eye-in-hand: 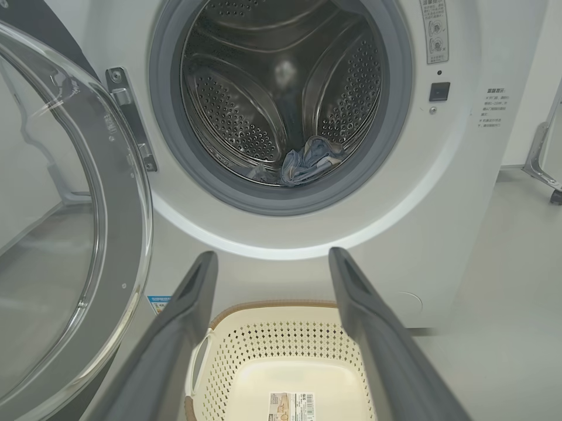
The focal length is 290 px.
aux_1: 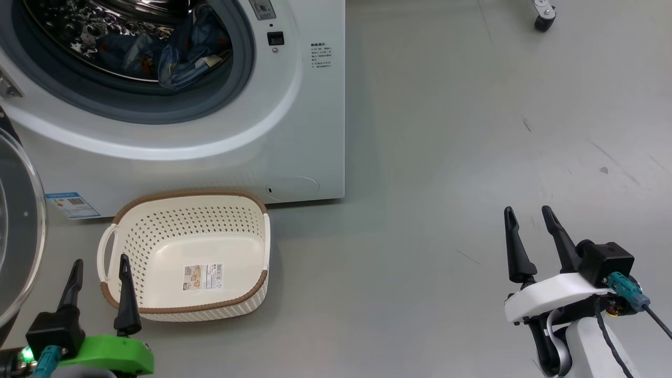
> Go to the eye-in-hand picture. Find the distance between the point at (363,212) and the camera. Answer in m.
0.477 meters.
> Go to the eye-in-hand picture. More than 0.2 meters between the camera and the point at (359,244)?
Yes.
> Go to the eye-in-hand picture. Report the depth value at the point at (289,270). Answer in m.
0.537 meters.
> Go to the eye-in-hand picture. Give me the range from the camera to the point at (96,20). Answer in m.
0.323 meters.
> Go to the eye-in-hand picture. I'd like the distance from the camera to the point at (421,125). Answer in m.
0.404 meters.
